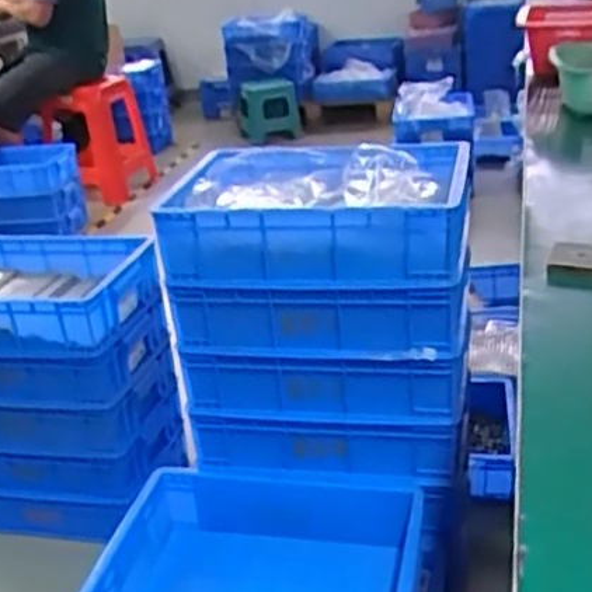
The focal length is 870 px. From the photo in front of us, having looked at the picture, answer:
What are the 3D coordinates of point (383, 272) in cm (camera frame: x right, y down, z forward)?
(11.2, -2.9, 111.1)

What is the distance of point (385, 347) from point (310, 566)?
37.9 centimetres

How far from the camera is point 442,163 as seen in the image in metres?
1.25

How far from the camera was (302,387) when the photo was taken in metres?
1.22

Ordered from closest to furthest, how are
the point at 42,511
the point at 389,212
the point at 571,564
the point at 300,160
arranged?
the point at 571,564
the point at 389,212
the point at 300,160
the point at 42,511

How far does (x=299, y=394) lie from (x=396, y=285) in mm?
224

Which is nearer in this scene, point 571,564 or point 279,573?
point 571,564

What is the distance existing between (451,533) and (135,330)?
0.71 metres

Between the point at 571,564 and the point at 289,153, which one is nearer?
the point at 571,564

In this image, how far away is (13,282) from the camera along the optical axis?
1.68 m

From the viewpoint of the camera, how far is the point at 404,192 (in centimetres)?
119.3

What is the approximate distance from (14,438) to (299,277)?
2.337 feet

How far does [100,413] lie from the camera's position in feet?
4.93

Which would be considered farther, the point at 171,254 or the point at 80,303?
the point at 80,303

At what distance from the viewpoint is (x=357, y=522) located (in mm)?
1251

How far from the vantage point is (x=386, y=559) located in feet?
4.09

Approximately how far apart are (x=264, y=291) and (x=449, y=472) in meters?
0.36

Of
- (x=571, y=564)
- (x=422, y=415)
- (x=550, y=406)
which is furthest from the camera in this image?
(x=422, y=415)

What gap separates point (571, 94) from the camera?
4.059 feet

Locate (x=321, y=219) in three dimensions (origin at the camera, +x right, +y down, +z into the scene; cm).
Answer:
(3.3, -9.6, 110.6)

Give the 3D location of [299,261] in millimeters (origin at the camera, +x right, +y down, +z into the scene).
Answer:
(5, -44, 1130)

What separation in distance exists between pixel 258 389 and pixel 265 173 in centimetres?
33.1

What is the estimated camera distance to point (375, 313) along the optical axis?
113.3 cm
